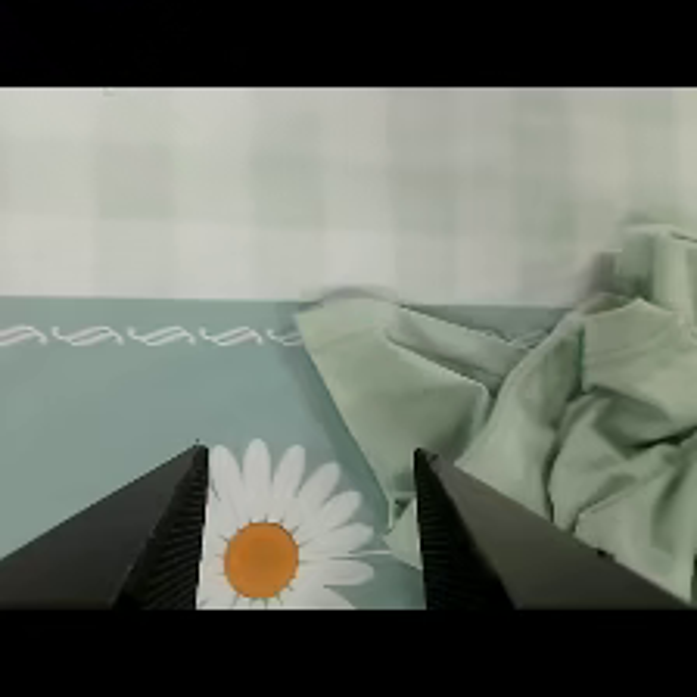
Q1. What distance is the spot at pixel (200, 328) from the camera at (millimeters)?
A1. 371 mm

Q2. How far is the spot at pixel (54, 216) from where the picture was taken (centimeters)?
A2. 35.5 cm

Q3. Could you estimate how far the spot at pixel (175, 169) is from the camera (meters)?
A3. 0.373 m

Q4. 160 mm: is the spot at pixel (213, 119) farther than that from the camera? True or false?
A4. True

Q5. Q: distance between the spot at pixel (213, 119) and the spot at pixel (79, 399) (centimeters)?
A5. 15.6 cm

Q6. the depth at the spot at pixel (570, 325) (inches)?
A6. 17.0 in

